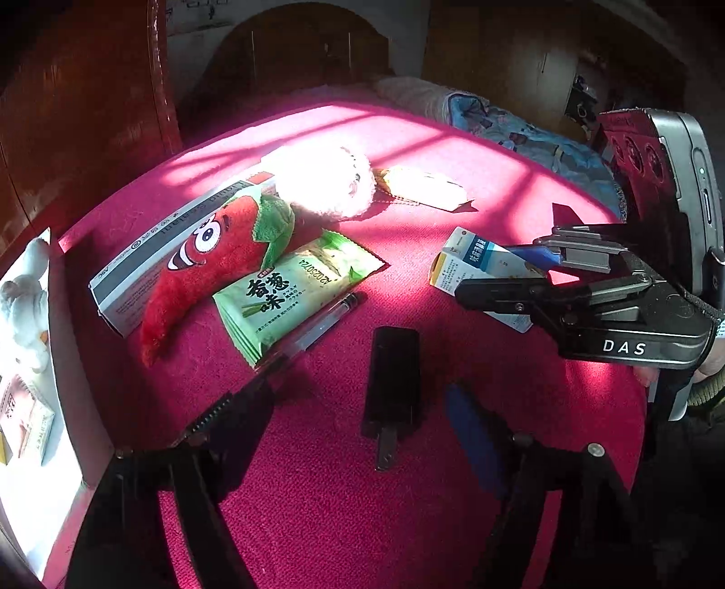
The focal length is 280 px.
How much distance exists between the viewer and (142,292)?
13.4 cm

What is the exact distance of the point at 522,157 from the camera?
34.2 cm

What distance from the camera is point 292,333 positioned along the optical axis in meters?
0.14

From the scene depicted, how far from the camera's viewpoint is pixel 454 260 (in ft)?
0.48

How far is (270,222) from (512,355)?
0.15 m

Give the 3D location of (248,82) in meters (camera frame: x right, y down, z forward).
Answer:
(-0.683, -1.369, 1.195)

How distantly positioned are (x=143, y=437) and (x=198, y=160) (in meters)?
0.34

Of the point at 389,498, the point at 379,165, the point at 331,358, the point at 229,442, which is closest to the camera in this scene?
the point at 229,442

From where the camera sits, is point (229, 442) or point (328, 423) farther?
point (328, 423)

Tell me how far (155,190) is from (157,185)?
14 mm

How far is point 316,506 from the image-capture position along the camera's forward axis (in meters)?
0.10

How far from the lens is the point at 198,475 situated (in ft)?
0.17

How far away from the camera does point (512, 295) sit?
0.13m

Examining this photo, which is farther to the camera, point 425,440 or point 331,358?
point 331,358

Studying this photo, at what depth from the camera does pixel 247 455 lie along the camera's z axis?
0.259 feet

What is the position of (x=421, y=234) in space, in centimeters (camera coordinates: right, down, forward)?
(4.6, -5.4, 20.1)

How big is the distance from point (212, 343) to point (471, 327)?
0.15 m
